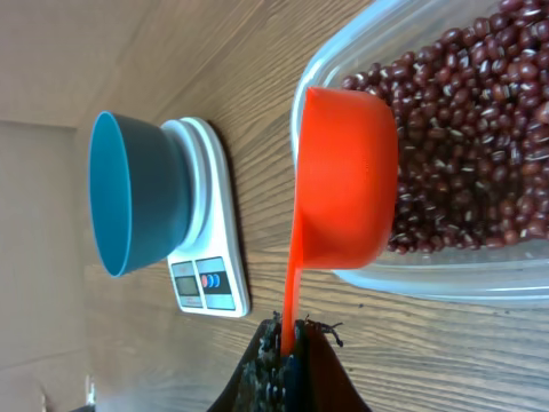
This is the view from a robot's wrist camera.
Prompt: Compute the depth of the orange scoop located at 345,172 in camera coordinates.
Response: 0.102 metres

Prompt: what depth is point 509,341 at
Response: 0.178 metres

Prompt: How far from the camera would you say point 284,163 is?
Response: 0.319 metres

